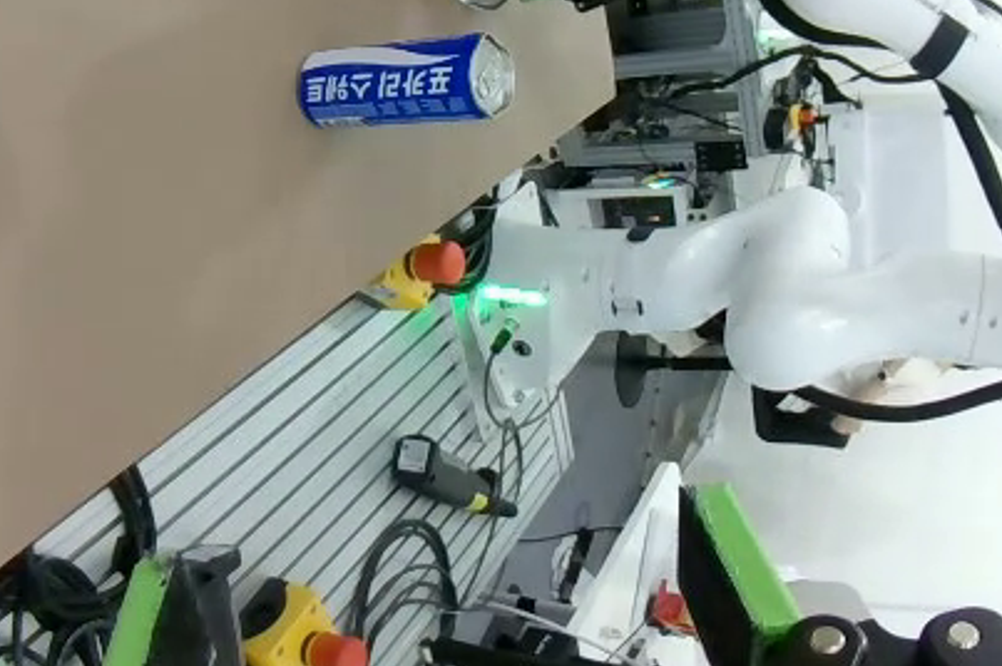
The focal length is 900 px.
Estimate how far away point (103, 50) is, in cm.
43.7
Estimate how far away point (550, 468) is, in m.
1.220
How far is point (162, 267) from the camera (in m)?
0.484
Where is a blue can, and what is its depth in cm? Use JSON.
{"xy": [406, 85], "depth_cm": 52.7}
